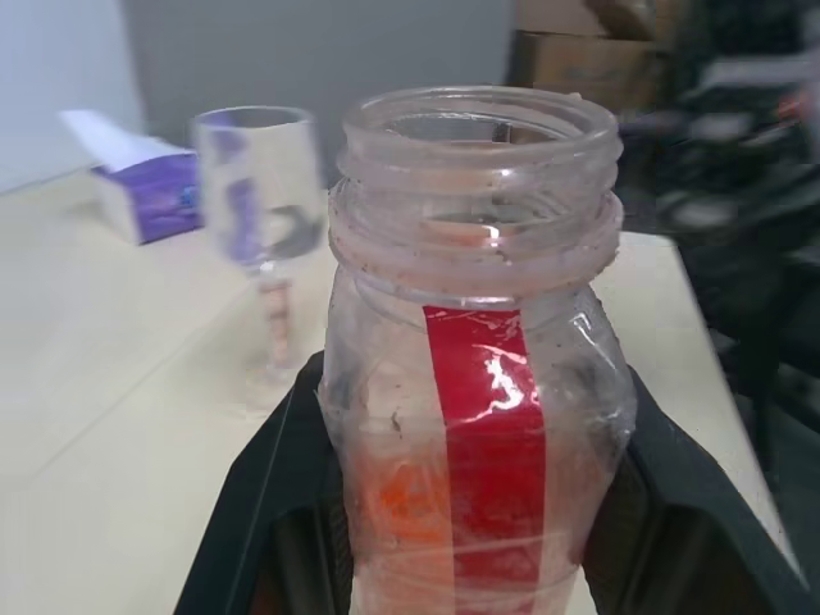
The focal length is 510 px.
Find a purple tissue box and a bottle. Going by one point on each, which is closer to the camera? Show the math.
Purple tissue box: pixel (149, 201), depth: about 49.2 cm
Bottle: pixel (522, 390), depth: about 5.9 cm
Comparison: 5.9 < 49.2
Answer: bottle
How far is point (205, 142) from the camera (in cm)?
23.0
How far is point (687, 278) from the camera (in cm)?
49.2
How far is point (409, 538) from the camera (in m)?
0.067
